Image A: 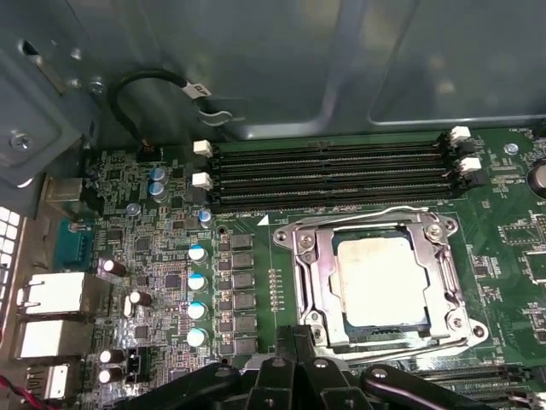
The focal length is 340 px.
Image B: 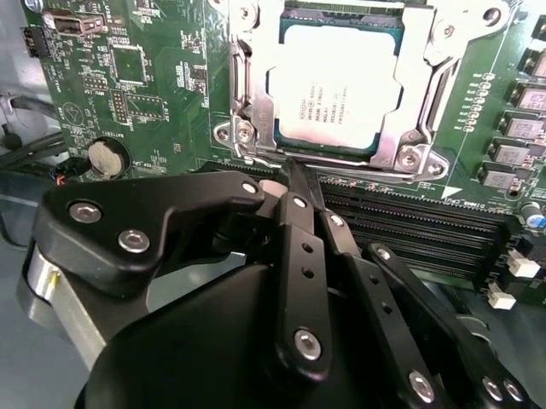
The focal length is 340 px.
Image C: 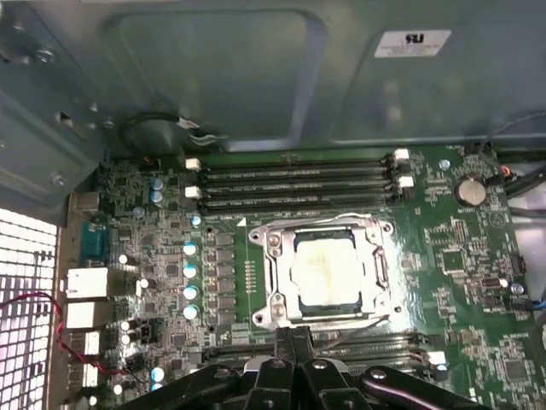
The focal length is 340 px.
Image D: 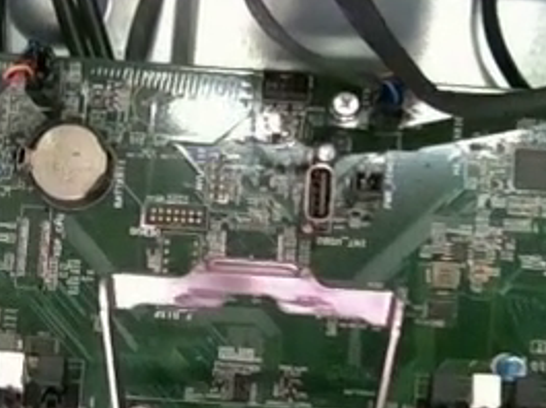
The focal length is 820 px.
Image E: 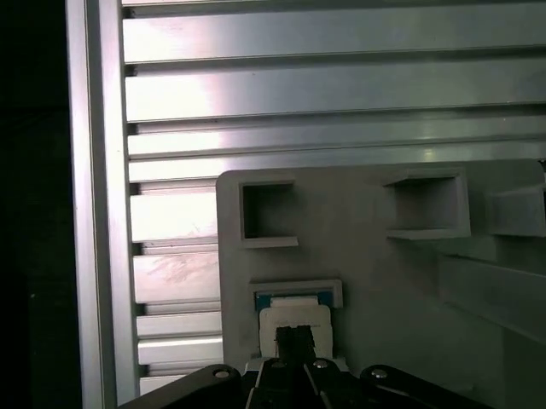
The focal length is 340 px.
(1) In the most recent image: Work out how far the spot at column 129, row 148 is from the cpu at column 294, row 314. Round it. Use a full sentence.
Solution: Measured point to point, the spot at column 129, row 148 and the cpu at column 294, row 314 are 6 in apart.
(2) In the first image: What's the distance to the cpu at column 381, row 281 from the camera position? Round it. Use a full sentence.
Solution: The cpu at column 381, row 281 sits 7 in from the camera.
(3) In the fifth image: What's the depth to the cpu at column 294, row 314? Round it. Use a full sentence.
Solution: The estimated depth of the cpu at column 294, row 314 from the camera is 8 in.
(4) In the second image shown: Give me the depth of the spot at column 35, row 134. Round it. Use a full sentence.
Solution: The spot at column 35, row 134 is at a depth of 8 in.
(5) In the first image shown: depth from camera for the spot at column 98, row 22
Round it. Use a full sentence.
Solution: From the lens, the spot at column 98, row 22 is about 5 in away.
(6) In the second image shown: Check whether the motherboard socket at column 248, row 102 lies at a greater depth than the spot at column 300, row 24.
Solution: yep
